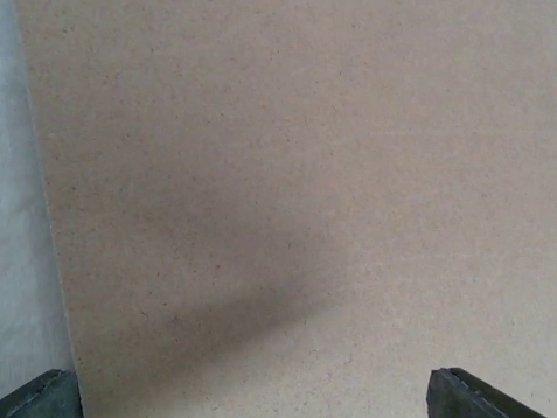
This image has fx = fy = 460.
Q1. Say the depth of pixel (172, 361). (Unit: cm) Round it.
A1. Approx. 10 cm.

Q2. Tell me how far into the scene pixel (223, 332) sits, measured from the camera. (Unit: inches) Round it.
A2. Approx. 4 in.

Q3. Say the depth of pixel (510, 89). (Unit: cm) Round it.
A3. Approx. 16 cm.

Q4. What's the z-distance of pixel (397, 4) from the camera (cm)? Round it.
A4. Approx. 14 cm.

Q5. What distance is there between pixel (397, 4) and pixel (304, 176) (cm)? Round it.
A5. Approx. 6 cm.

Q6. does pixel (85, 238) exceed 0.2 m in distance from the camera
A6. No.

